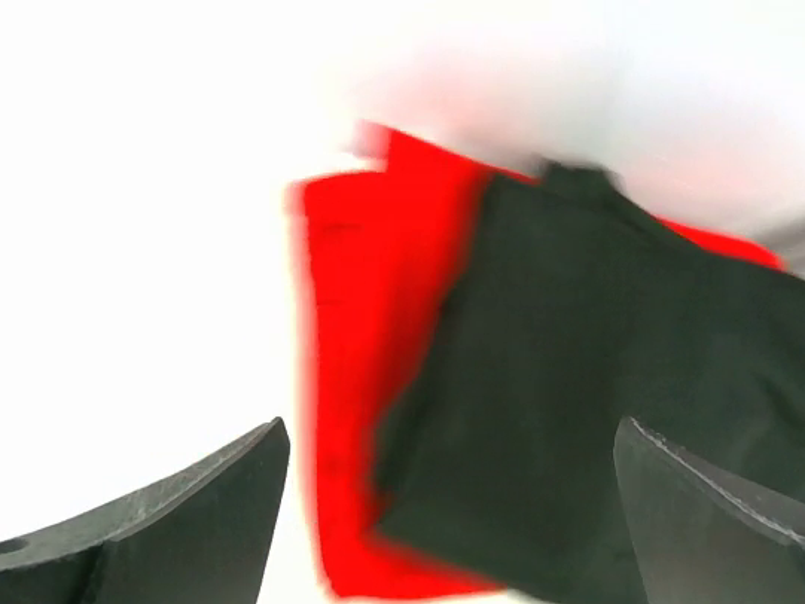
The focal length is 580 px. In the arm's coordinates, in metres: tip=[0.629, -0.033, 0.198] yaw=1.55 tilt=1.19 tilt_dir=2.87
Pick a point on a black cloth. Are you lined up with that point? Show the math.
Black cloth: at (587, 319)
Where the gripper would land if it went straight down: (268, 475)
Gap right in the picture ≈ 0.110 m
Gap up in the picture ≈ 0.067 m
Picture right, in the arm's axes = (cos(yaw), sin(yaw)) = (cos(1.55), sin(1.55)) = (0.021, 1.000)
Picture up, in the arm's axes = (-sin(yaw), cos(yaw)) = (-1.000, 0.021)
Move = gap right * picture right + gap up * picture up = 0.110 * (0.021, 1.000) + 0.067 * (-1.000, 0.021) = (-0.065, 0.111) m
Target = tip + move = (0.629, -0.033) + (-0.065, 0.111) = (0.564, 0.078) m
Distance to move = sqrt((-0.065)^2 + 0.111^2) = 0.129 m
Lined up (within 0.02 m)? 0.129 >= 0.02, so no
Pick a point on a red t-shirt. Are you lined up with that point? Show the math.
Red t-shirt: at (389, 231)
Where the gripper would land if it went straight down: (268, 475)
Gap right in the picture ≈ 0.023 m
Gap up in the picture ≈ 0.103 m
Picture right, in the arm's axes = (cos(yaw), sin(yaw)) = (cos(1.55), sin(1.55)) = (0.021, 1.000)
Picture up, in the arm's axes = (-sin(yaw), cos(yaw)) = (-1.000, 0.021)
Move = gap right * picture right + gap up * picture up = 0.023 * (0.021, 1.000) + 0.103 * (-1.000, 0.021) = (-0.103, 0.025) m
Target = tip + move = (0.629, -0.033) + (-0.103, 0.025) = (0.526, -0.008) m
Distance to move = sqrt((-0.103)^2 + 0.025^2) = 0.106 m
Lined up (within 0.02 m)? 0.106 >= 0.02, so no
